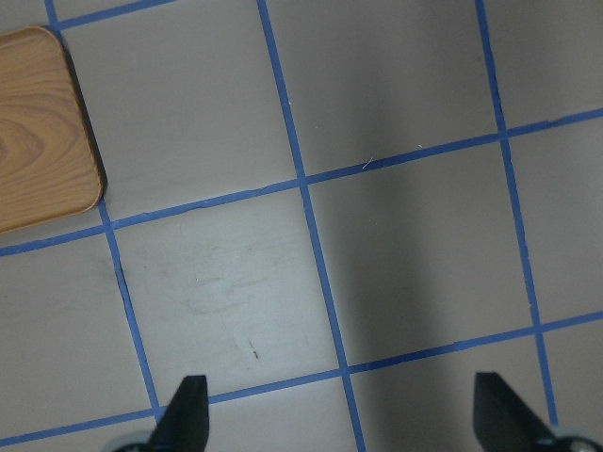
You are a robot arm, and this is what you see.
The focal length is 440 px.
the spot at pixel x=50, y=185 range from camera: 20.5 inches
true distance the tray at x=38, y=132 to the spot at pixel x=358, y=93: 15.0 inches
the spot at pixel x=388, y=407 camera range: 21.4 inches
